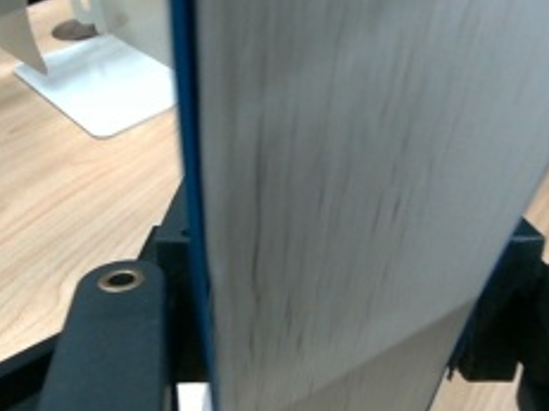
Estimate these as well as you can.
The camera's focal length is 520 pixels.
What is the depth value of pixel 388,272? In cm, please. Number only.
6.6
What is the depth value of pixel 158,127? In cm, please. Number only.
32.8
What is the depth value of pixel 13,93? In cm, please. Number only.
36.7
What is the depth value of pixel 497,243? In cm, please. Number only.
6.9
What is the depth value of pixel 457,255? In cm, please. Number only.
6.8
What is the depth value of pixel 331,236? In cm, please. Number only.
6.0
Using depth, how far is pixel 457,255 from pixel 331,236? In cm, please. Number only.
2.0
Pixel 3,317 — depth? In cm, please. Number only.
22.3
